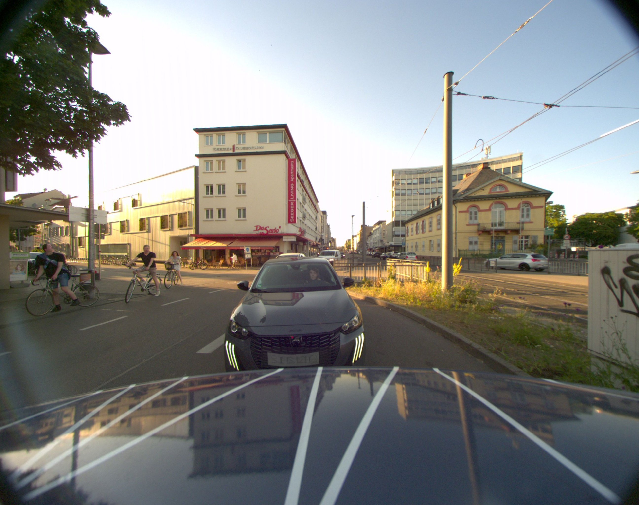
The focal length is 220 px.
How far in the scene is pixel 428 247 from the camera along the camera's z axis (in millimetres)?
42789

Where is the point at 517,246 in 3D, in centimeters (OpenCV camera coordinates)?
(2581, -106, 2938)

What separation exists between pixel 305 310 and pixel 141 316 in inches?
229

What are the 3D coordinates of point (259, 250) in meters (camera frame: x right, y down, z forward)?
(-6.96, -0.49, 25.39)

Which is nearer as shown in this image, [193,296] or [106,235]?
[193,296]

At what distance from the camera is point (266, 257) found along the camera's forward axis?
25.3m

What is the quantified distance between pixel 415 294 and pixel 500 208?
32.5 m

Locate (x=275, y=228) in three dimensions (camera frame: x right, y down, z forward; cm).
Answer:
(-521, -304, 2561)

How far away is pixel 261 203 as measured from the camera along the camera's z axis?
2569 centimetres

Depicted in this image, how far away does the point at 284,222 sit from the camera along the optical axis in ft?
83.8

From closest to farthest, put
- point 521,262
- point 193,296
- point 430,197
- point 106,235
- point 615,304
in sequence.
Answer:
point 615,304, point 193,296, point 521,262, point 106,235, point 430,197

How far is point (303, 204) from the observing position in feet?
127

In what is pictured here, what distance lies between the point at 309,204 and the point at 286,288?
43.2 metres

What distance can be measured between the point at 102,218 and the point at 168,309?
15.0 feet

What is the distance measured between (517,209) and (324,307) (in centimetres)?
3730

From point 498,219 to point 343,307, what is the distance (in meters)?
36.6

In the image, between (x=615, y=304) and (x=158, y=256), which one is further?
(x=158, y=256)

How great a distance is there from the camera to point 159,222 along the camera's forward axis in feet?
98.8

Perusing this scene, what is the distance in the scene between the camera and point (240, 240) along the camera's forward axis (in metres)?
24.7

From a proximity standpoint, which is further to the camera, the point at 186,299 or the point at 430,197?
the point at 430,197

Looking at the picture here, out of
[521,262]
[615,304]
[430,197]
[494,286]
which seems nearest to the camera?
[615,304]

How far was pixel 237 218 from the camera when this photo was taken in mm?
26116

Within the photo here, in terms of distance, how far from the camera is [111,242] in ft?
121
